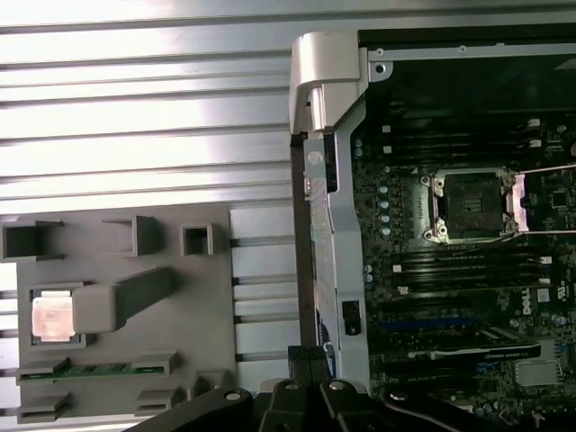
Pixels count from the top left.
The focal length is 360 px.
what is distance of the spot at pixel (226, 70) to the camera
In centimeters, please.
37.9 centimeters
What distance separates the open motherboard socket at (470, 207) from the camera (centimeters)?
35.7 centimeters
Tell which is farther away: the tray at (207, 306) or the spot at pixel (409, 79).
the tray at (207, 306)
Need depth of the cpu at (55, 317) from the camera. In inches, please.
13.6 inches
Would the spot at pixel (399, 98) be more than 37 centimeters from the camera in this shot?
no
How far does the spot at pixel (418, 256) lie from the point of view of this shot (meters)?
0.354 meters
